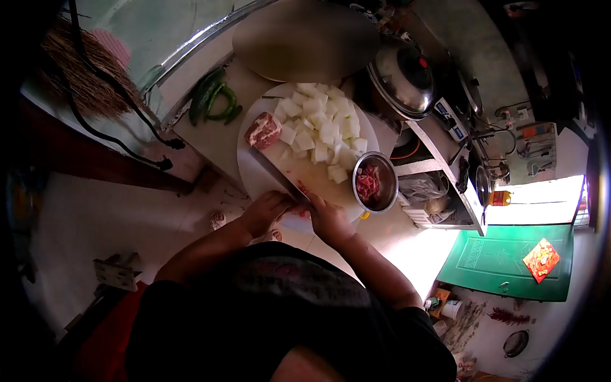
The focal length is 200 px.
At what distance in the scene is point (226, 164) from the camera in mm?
445

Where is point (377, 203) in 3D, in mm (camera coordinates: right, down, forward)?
(213, 59, 533)

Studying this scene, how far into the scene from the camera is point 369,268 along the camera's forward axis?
311 mm

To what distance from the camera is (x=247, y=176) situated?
0.431 m

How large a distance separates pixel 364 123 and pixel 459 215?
1390 millimetres

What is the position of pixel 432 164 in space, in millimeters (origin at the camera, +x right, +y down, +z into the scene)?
(733, -107, 940)

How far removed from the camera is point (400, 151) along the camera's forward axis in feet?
3.658

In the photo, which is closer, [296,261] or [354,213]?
[296,261]

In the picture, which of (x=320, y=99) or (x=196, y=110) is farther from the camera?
(x=320, y=99)

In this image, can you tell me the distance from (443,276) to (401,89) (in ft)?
7.319

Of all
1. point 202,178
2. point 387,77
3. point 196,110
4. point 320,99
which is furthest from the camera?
point 202,178

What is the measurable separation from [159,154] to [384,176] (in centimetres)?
67.6

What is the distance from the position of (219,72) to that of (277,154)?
0.265m

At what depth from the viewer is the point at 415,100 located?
0.566 meters

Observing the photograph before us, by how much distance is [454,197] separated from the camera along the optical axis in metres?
1.247

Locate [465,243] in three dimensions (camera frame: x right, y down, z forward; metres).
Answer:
(1.949, 0.724, 1.673)

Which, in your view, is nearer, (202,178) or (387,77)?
(387,77)

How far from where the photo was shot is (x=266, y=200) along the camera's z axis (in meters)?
0.383

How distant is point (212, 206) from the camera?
109.2 centimetres

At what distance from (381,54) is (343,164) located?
399 mm

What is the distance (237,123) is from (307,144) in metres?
0.181

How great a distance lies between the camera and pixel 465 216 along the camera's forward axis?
1207 mm

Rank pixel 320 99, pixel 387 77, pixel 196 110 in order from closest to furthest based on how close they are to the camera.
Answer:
pixel 196 110, pixel 320 99, pixel 387 77
